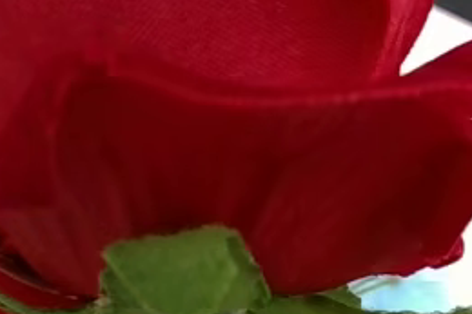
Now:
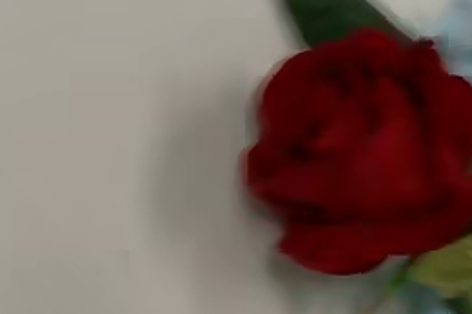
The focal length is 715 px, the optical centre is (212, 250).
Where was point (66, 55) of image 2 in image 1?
out of view
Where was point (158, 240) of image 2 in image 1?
out of view
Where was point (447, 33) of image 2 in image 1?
hidden
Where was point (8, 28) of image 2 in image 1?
out of view
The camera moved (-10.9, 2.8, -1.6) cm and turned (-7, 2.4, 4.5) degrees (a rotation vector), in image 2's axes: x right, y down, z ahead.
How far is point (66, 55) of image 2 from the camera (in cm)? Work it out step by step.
Same point in image 1: out of view, so can't triangulate
Depth ≈ 22.9 cm
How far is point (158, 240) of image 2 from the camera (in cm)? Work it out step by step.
Same point in image 1: out of view, so can't triangulate
Depth ≈ 23.7 cm
